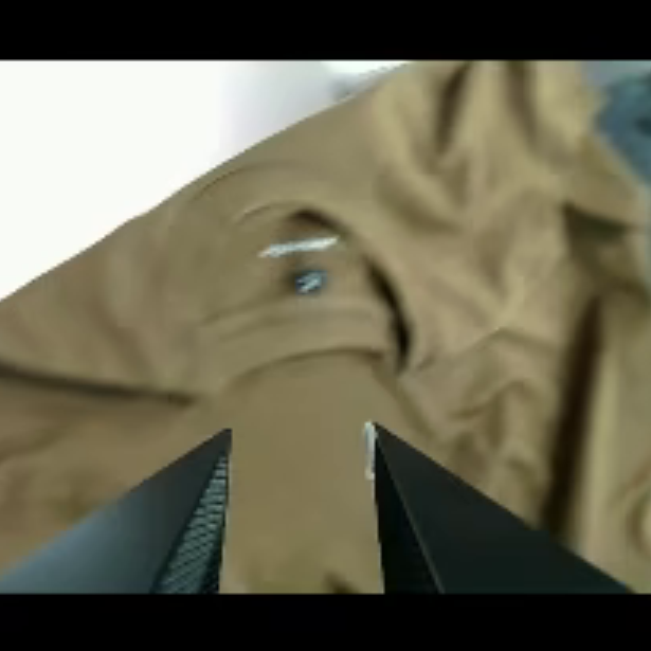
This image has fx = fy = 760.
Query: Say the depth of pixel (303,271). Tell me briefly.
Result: Measured from the camera, pixel (303,271) is 40.2 cm away.
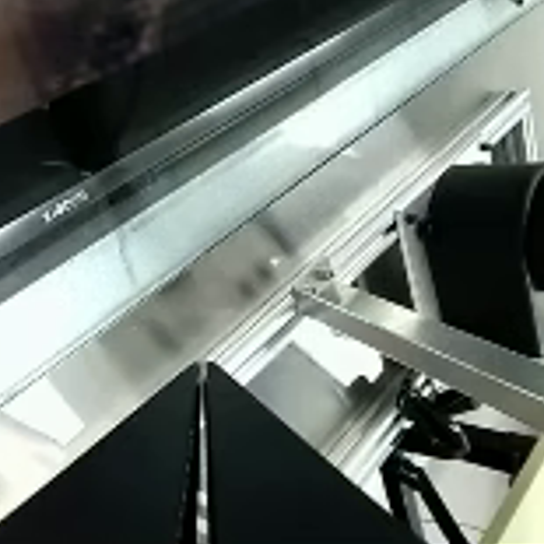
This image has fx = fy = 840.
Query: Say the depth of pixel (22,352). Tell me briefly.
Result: Measured from the camera, pixel (22,352) is 37.0 cm away.
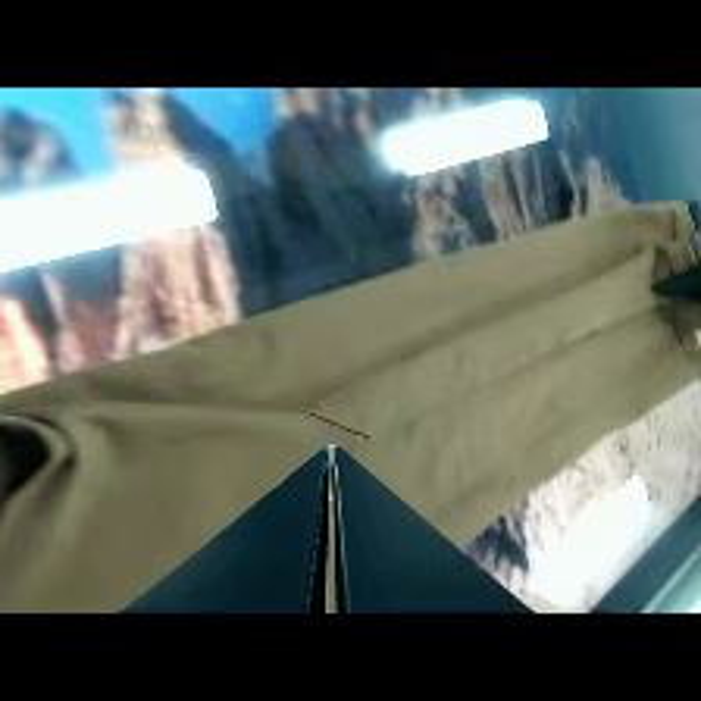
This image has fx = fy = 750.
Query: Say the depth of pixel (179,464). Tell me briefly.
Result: Measured from the camera, pixel (179,464) is 36.0 cm away.
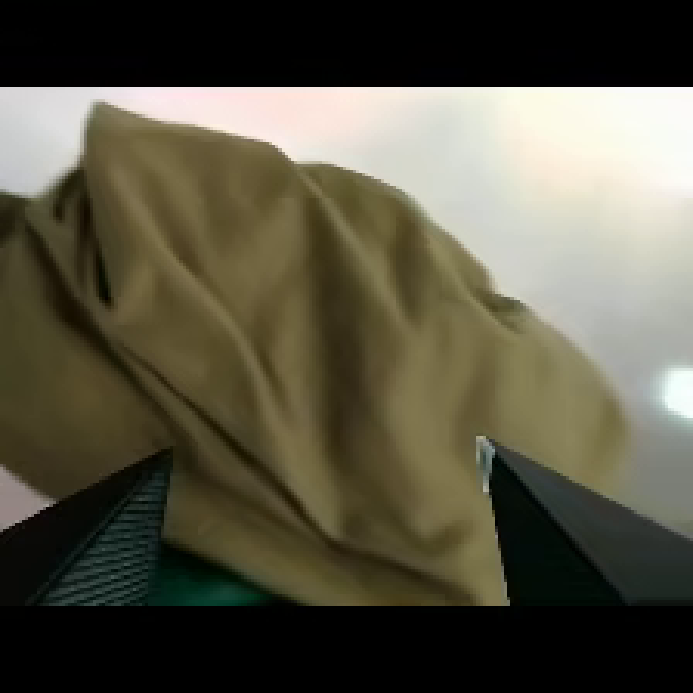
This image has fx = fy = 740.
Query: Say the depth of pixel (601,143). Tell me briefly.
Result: Measured from the camera, pixel (601,143) is 37.0 cm away.
